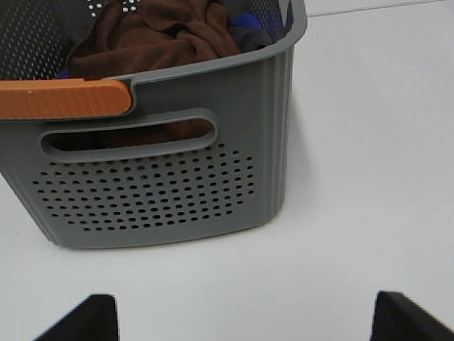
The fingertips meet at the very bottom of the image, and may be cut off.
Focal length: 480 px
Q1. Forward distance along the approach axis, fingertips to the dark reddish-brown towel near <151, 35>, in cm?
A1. 42.0

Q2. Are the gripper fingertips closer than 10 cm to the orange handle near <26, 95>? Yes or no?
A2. no

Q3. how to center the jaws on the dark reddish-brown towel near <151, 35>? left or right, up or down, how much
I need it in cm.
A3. left by 8.7; up by 5.4

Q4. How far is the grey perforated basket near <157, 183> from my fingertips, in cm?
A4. 27.0

